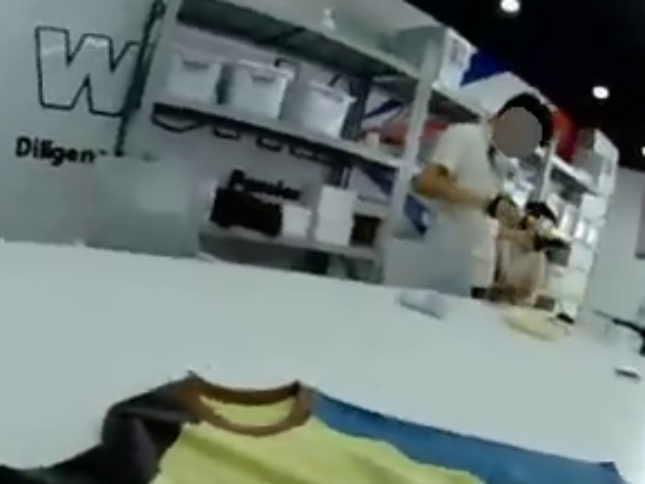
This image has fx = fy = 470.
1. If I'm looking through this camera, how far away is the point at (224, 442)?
35.8 centimetres.
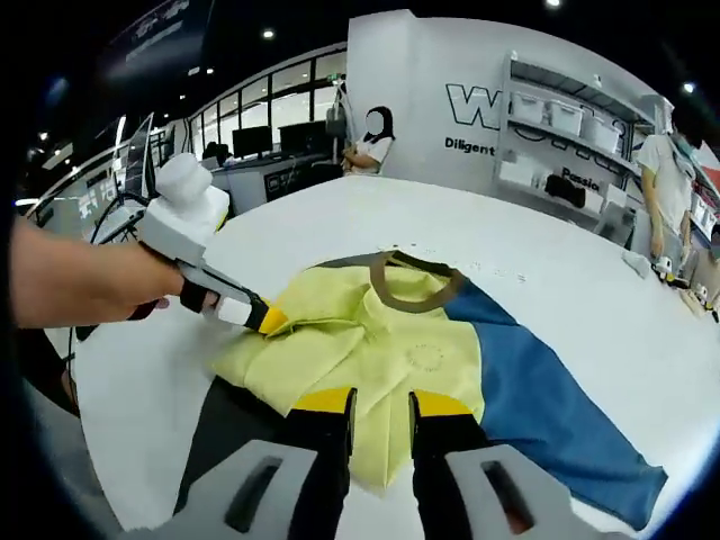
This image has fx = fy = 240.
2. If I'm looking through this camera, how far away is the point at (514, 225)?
55.9 centimetres.
